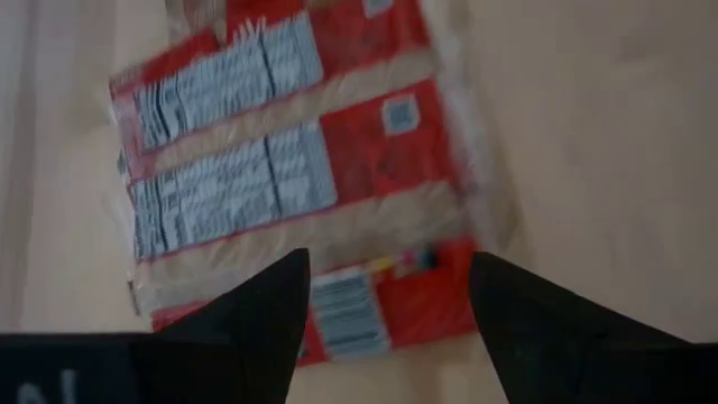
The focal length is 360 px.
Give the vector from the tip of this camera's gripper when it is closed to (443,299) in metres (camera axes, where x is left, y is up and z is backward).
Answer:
(-0.023, -0.019, -0.038)

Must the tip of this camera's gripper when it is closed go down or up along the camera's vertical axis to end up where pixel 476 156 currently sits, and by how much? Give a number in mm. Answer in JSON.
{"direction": "up", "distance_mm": 42}

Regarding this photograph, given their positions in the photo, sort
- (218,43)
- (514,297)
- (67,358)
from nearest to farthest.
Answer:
(67,358), (514,297), (218,43)

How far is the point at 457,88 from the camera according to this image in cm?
17.6

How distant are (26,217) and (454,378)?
28.6 centimetres

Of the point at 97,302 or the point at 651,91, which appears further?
the point at 97,302

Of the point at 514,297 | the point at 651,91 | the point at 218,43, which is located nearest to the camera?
the point at 514,297

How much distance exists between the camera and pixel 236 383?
2.23 inches

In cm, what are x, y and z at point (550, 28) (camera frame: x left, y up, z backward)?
(-8.9, 8.3, -16.9)

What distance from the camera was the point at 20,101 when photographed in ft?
0.872

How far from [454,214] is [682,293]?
0.293 ft

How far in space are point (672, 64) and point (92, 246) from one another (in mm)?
316

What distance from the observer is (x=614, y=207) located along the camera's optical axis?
0.148 meters

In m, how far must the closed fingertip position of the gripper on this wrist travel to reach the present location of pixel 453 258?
0.049

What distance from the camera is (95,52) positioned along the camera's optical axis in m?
0.254

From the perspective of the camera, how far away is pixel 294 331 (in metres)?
0.088

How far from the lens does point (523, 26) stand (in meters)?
0.173

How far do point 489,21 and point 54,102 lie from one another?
293mm

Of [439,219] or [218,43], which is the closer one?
[439,219]

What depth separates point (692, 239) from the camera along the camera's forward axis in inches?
5.47

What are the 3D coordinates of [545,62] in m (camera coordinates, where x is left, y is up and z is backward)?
(-0.085, 0.066, -0.167)

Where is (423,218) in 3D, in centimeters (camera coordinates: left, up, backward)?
(-2.6, -0.6, -15.4)

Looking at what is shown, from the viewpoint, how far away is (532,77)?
167 millimetres

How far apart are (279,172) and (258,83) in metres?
0.048

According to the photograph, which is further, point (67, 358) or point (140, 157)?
point (140, 157)

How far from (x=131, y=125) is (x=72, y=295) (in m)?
0.111

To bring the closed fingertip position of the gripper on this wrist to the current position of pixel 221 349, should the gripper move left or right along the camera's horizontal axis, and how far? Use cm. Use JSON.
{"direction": "left", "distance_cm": 3.1}
